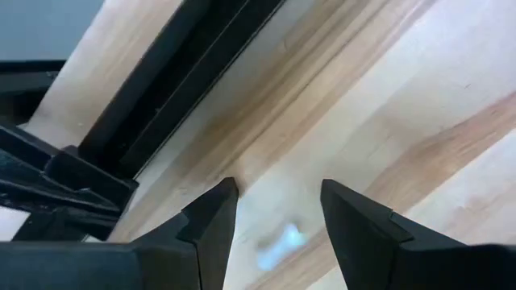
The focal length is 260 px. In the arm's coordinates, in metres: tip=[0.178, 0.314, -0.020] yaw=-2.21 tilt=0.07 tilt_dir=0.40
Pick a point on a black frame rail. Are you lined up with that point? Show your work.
Black frame rail: pixel (185, 72)
Spot straight below the gripper: (283, 192)
Offset right in the picture ≈ -0.030 m
Offset up in the picture ≈ 0.049 m
Picture right, in the arm's axes = (cos(yaw), sin(yaw)) = (cos(-2.21), sin(-2.21)) = (-0.597, -0.803)
Picture up, in the arm's axes = (-sin(yaw), cos(yaw)) = (0.803, -0.597)
Move = offset right * picture right + offset up * picture up = -0.030 * (-0.597, -0.803) + 0.049 * (0.803, -0.597) = (0.057, -0.005) m
New position = tip + move = (0.178, 0.314) + (0.057, -0.005) = (0.235, 0.309) m
Distance to move = sqrt(0.057^2 + (-0.005)^2) = 0.057 m
Lined up (within 0.02 m)? 0.057 >= 0.02, so no
